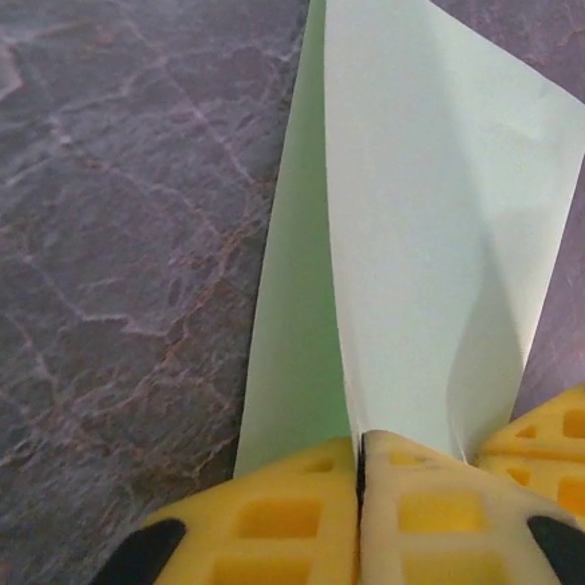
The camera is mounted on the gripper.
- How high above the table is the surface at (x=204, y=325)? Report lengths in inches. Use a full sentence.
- The surface at (x=204, y=325) is 0 in above the table.
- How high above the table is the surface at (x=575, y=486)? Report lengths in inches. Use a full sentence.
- Relative to the table, the height of the surface at (x=575, y=486) is 1 in.
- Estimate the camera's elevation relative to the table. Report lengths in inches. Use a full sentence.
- The camera is 3 in above the table.
